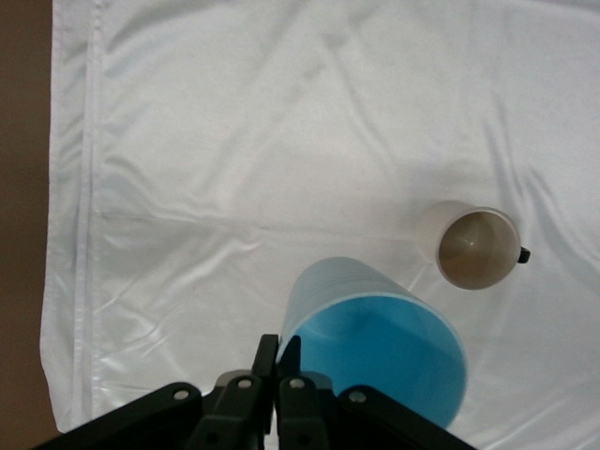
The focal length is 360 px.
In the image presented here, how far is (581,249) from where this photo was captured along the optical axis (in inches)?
18.97

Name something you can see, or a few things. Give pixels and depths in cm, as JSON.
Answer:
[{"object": "blue cup", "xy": [376, 348], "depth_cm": 20.6}]

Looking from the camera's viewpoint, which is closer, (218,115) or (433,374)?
(433,374)

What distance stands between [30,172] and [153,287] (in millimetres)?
205

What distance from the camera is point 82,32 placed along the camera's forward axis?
41.3 centimetres

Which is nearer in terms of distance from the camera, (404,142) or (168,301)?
(404,142)

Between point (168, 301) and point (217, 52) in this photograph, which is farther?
point (168, 301)

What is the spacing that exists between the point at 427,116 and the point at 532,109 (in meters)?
0.131

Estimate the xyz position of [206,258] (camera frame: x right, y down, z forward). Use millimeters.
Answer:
(-125, 38, 472)

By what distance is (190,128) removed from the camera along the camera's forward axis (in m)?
0.438

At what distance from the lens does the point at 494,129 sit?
0.447 metres

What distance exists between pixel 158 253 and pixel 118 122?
0.168m

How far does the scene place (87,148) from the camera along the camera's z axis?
0.439m

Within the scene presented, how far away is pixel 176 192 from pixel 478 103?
0.387m

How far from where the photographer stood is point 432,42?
0.424m

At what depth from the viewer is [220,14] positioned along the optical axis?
41.2 centimetres

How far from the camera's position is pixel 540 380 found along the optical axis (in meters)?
0.523

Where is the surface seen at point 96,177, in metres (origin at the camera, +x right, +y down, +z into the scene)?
(-0.256, -0.064, 0.447)
